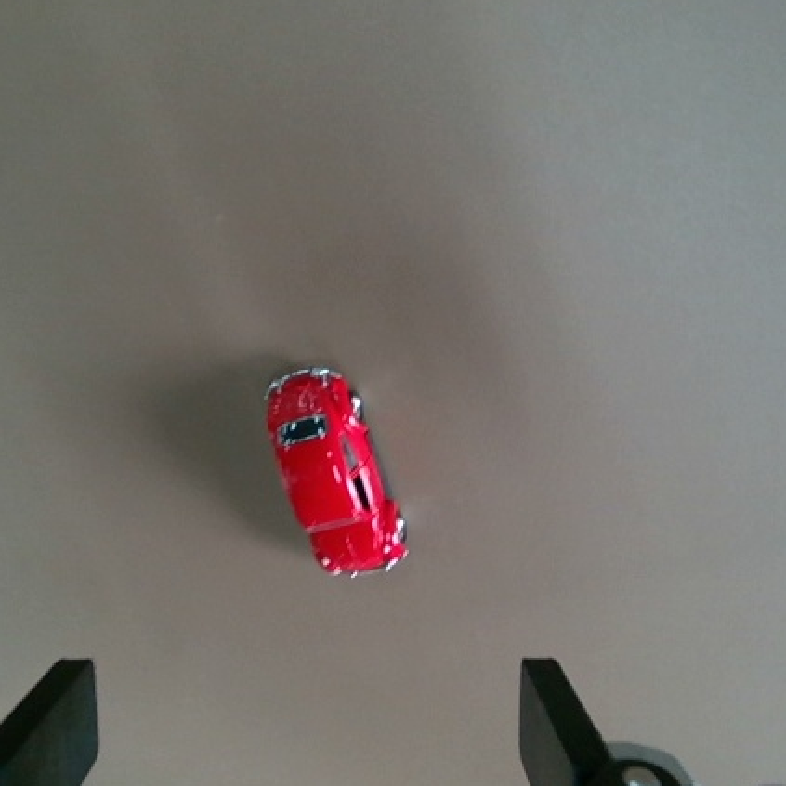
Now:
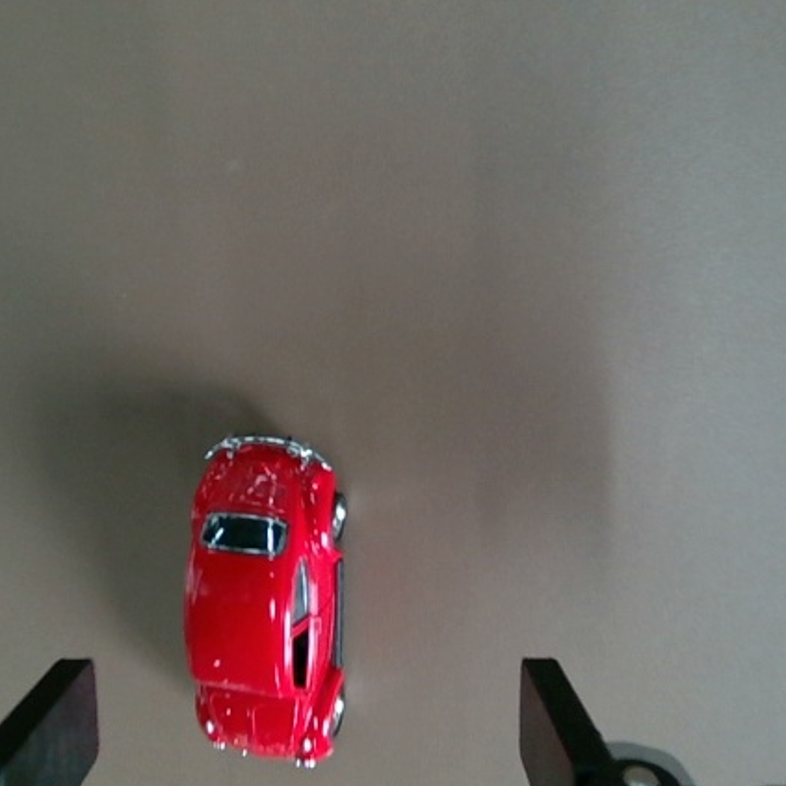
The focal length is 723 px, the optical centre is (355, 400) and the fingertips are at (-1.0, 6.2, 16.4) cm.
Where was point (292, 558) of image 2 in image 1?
[335, 434]
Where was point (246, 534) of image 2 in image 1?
[303, 431]
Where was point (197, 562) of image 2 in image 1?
[283, 462]
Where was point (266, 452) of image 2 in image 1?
[299, 380]
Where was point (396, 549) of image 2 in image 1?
[399, 412]
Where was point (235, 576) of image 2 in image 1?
[306, 459]
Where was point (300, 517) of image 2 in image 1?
[332, 410]
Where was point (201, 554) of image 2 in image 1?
[283, 455]
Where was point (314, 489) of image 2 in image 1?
[335, 391]
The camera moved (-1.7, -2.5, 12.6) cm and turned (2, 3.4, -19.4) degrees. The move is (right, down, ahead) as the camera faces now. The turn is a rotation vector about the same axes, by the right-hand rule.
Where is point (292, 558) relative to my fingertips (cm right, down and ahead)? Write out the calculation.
Match in image 1: (335, 434)
Lens distortion: small
Corrected for the turn = (335, 434) rotated by (-2, -3.4, 19.4) degrees = (278, 443)
Parallax in y = 443 - 558 = -115 px
Pixels from centre = 443 - 400 = 43 px
Depth = (focal length * move down - pixels from centre * move ahead) / parallax = (723 * (-2.5) - 43 * 12.6) / (-115) = (-1807.5 - 541.8) / (-115) = -2349.3 / (-115) = 20.4 cm
Right of the camera = (x - centre x) * depth / focal length = (292 - 355) * 20.4 / 723 = -1.8 cm
Down from the camera = (y - centre y) * depth / focal length = (558 - 400) * 20.4 / 723 = 4.5 cm
From the fingertips = (right, down, depth) - fingertips = (-1.8, 4.5, 20.4) - (-1.0, 6.2, 16.4) = (-0.8, -1.7, 4.0) cm
Between the fingers? no
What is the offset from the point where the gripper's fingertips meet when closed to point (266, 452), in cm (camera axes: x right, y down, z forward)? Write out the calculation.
Match in image 1: (299, 380)
Lens distortion: small
Corrected for the turn = (299, 380) rotated by (-2, -3.4, 19.4) degrees = (262, 380)
Parallax in y = 380 - 452 = -72 px
Pixels from centre = 380 - 400 = -20 px
Depth = (focal length * move down - pixels from centre * move ahead) / parallax = (723 * (-2.5) - (-20) * 12.6) / (-72) = (-1807.5 - (-252)) / (-72) = -1555.5 / (-72) = 21.6 cm
Right of the camera = (x - centre x) * depth / focal length = (266 - 355) * 21.6 / 723 = -2.7 cm
Down from the camera = (y - centre y) * depth / focal length = (452 - 400) * 21.6 / 723 = 1.6 cm
From the fingertips = (right, down, depth) - fingertips = (-2.7, 1.6, 21.6) - (-1.0, 6.2, 16.4) = (-1.7, -4.6, 5.2) cm
Between the fingers? no
